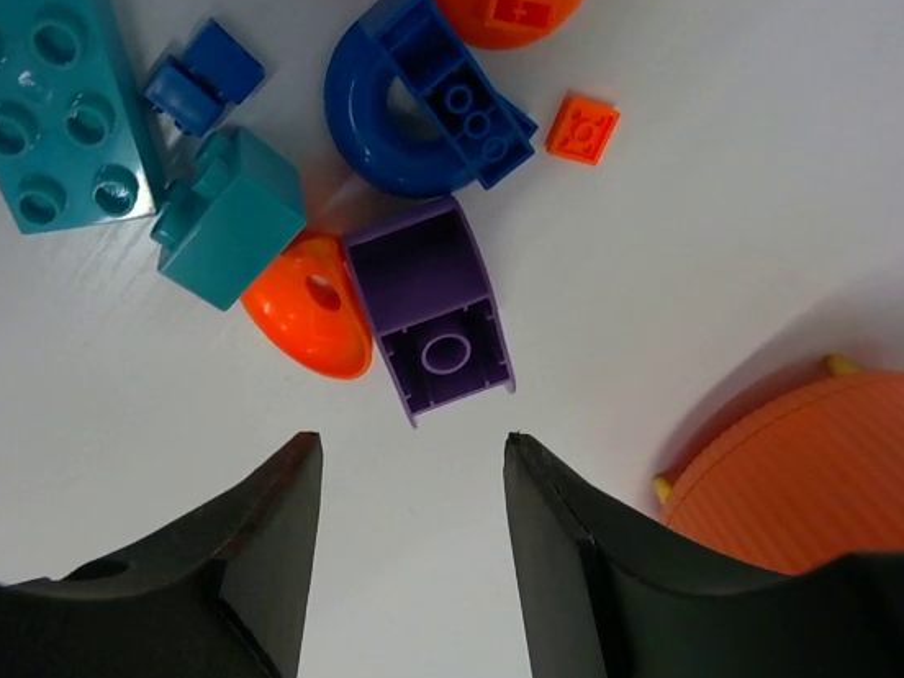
### If you rotated this photo by 180 degrees, would the long cyan brick at 27,95 be the higher of the two, compared with the purple curved brick at 444,315?
no

### Splitting the image down the middle and listing items per half, on which half's list, right or left, does the teal cube at 233,220 not appear?
right

### If the teal cube at 233,220 tows the long cyan brick at 27,95 behind it, which way is the pair heading in the image, right or left?
right

### If the next step is backing off from the small orange tile at 583,128, which way, right or left in the camera image, should the gripper head?
left

### With scissors working down from the picture's top, which of the long cyan brick at 27,95 or the teal cube at 233,220 do they reach first?
the long cyan brick

